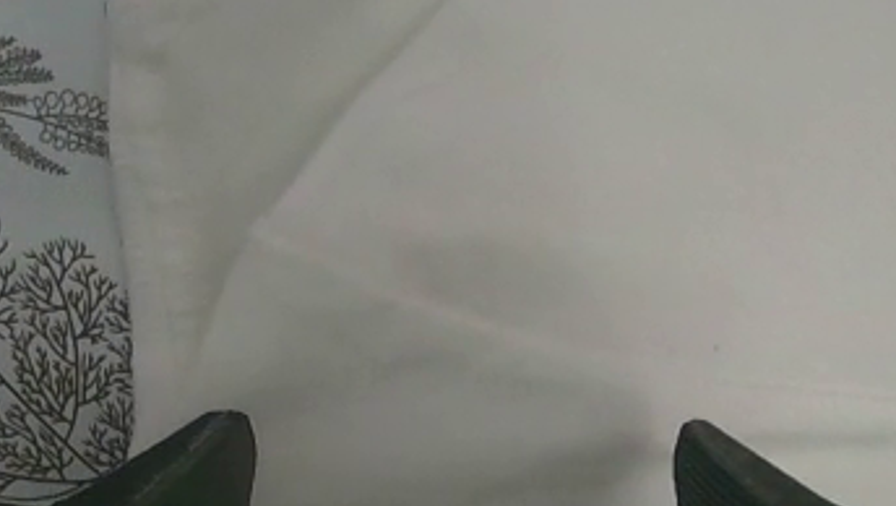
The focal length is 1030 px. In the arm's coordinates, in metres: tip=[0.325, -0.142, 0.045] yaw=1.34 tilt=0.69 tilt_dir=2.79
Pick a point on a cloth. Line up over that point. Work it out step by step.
Cloth: pixel (741, 152)
Going straight down, the gripper lands at: (439, 391)
Offset right in the picture: about 0.051 m
Offset up in the picture: about 0.041 m
Picture right, in the arm's axes = (cos(yaw), sin(yaw)) = (cos(1.34), sin(1.34)) = (0.229, 0.973)
Picture up, in the arm's axes = (-sin(yaw), cos(yaw)) = (-0.973, 0.229)
Move = offset right * picture right + offset up * picture up = 0.051 * (0.229, 0.973) + 0.041 * (-0.973, 0.229) = (-0.028, 0.059) m
New position = tip + move = (0.325, -0.142) + (-0.028, 0.059) = (0.297, -0.083) m
Distance to move = sqrt((-0.028)^2 + 0.059^2) = 0.065 m
Already lined up (within 0.02 m)? 0.065 >= 0.02, so no
